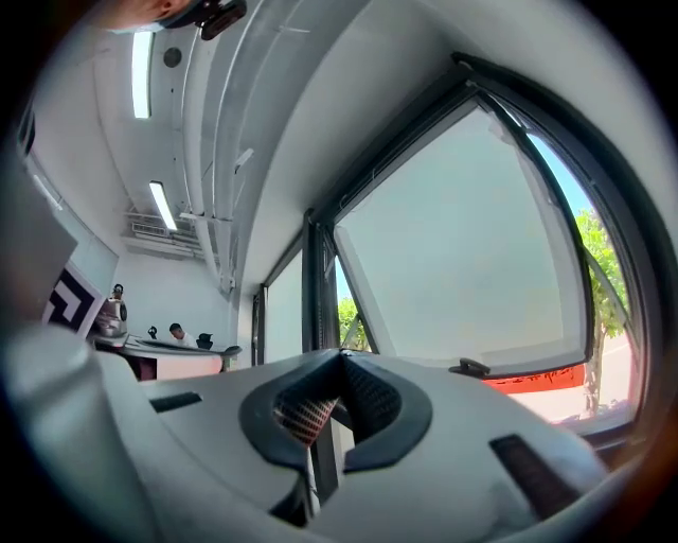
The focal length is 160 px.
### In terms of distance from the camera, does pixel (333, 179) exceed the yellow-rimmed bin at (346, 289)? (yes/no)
not visible

### Based on this photo, what's the distance between pixel (234, 314) and the sash at (466, 254) (mm)? A rough figure will do. Write numbers in words.
three thousand seven hundred seventeen millimetres

